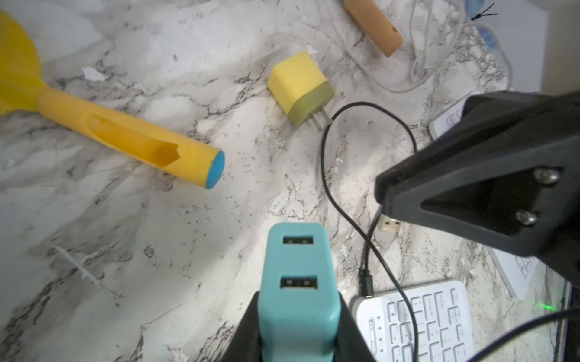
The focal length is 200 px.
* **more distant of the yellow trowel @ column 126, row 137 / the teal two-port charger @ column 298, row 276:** yellow trowel
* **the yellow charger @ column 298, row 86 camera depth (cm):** 17
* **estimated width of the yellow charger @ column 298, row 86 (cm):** 5
